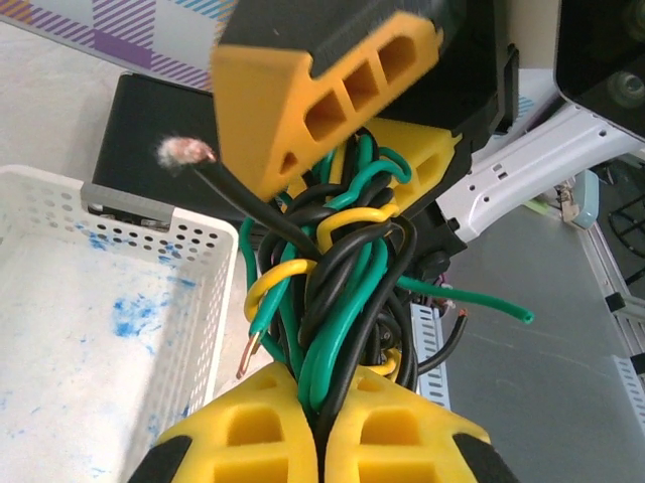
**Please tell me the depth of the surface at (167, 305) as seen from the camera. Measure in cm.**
39.9 cm

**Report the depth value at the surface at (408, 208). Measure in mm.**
140 mm

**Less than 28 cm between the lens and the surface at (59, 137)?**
Nope

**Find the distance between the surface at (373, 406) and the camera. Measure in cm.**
7.2 cm

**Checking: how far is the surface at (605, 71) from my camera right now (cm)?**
10.2 cm

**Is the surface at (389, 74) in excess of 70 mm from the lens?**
Yep

